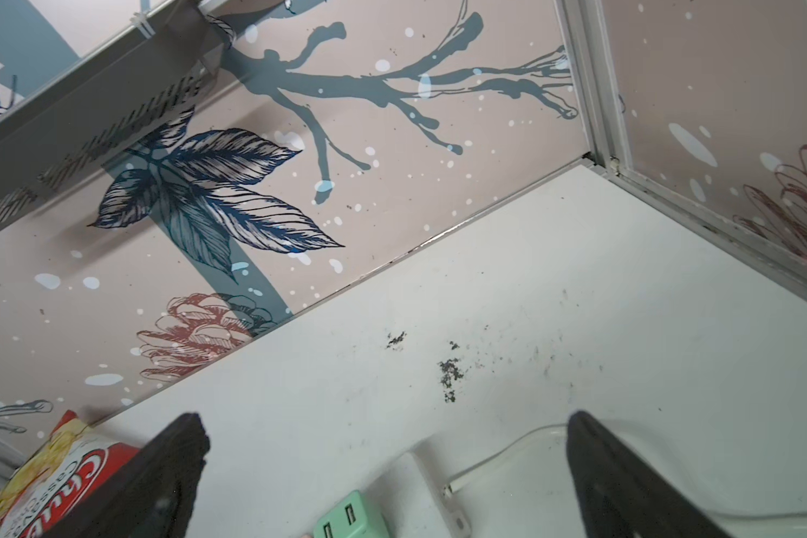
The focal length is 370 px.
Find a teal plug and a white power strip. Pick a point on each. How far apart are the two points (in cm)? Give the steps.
Teal plug: at (351, 527), depth ≈ 24.5 cm
White power strip: at (427, 525), depth ≈ 26.5 cm
Difference across the image ≈ 5.5 cm
Depth difference = 26.5 − 24.5 = 2.0 cm
Distance = √(difference across the image² + depth difference²) = √(5.5² + 2.0²) = 5.9 cm
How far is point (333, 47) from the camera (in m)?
0.483
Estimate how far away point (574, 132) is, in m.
0.560
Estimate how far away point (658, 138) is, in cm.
45.8
